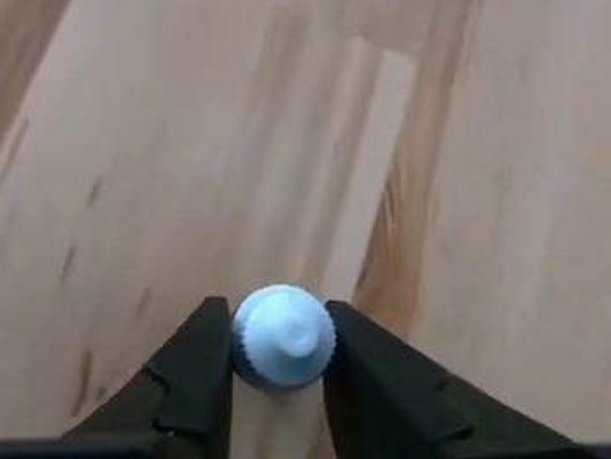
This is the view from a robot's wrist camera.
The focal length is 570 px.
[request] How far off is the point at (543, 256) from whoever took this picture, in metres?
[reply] Its depth is about 0.158 m.
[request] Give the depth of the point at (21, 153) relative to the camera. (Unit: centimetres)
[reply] About 12.5 cm from the camera.
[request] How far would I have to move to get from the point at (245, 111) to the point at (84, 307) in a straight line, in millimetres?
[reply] approx 62 mm
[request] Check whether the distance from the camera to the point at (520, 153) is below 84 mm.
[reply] nope
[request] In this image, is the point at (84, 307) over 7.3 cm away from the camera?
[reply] yep
